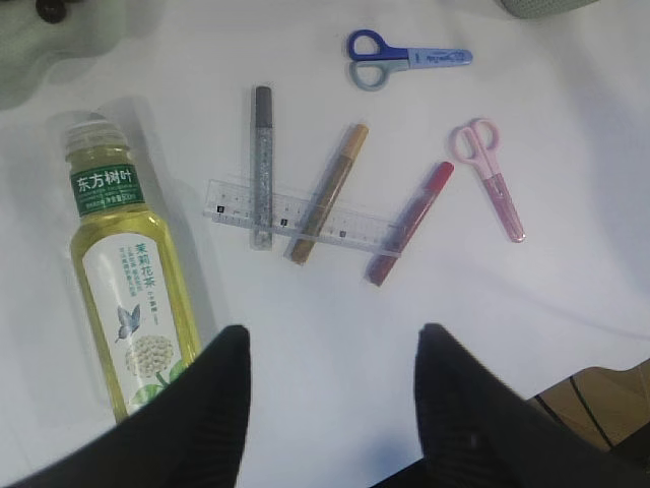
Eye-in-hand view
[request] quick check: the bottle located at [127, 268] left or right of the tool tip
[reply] left
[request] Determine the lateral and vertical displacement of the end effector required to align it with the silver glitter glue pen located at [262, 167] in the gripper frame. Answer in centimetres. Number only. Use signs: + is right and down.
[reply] (-5.4, +2.5)
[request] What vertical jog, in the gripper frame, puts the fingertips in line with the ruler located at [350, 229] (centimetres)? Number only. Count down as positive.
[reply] +8.0
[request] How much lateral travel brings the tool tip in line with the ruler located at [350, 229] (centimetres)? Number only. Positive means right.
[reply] +1.7
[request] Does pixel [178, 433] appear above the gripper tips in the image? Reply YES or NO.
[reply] NO
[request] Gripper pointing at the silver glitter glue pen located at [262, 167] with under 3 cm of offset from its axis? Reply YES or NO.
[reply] NO
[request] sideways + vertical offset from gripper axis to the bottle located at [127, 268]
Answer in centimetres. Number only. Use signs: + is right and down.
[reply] (-12.7, +6.4)
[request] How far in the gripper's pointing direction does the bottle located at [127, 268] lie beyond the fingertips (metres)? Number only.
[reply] 0.181
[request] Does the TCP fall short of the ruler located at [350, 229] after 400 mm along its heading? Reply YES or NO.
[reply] NO
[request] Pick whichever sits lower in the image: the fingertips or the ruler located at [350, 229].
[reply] the fingertips
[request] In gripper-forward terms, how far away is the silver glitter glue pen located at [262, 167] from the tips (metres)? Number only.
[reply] 0.285
